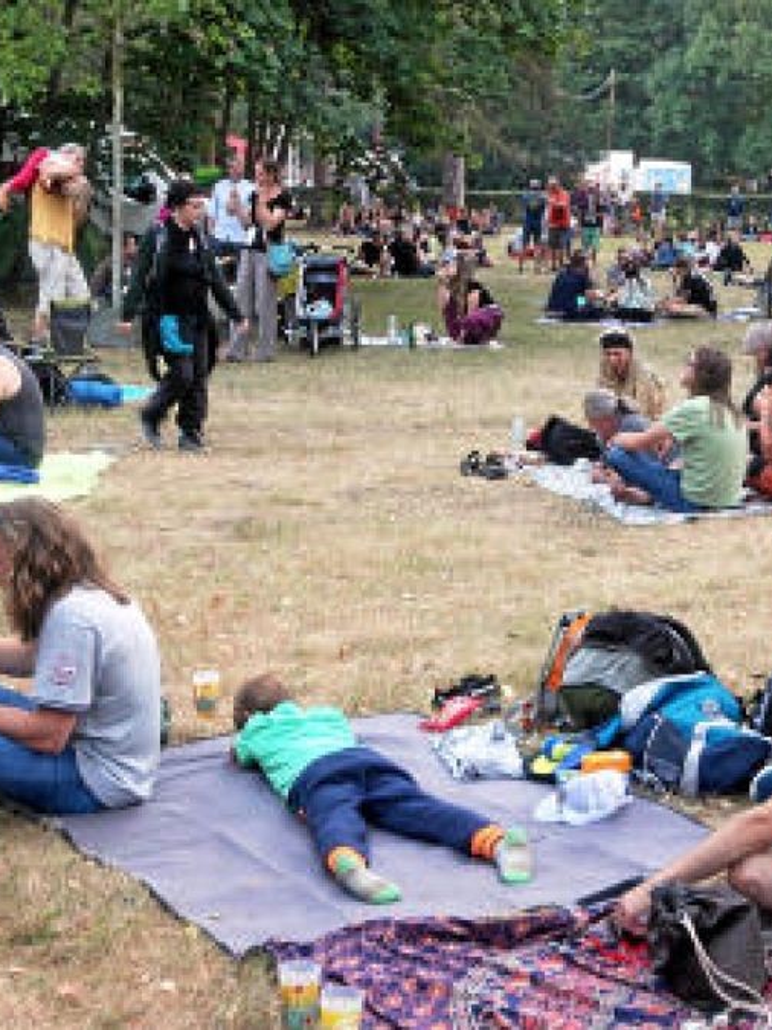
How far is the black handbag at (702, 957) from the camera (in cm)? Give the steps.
Endpoints: (710, 885), (710, 1014)
True size ≈ 29.6 cm
Size in pixels = 1014 − 885 = 129 px
Focal length ≈ 1950 px
Distance from the camera = focal length × true size / size in pixels = 1950 × 29.6 / 129 = 447.4 cm
